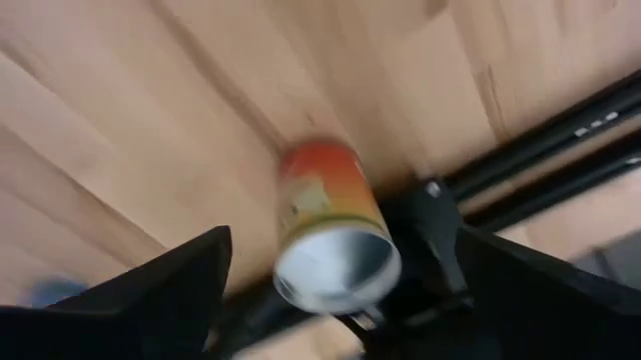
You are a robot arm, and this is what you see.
[request] Hey, is the orange-labelled can located at (336, 235) within 18mm of your fingertips right now?
[reply] no
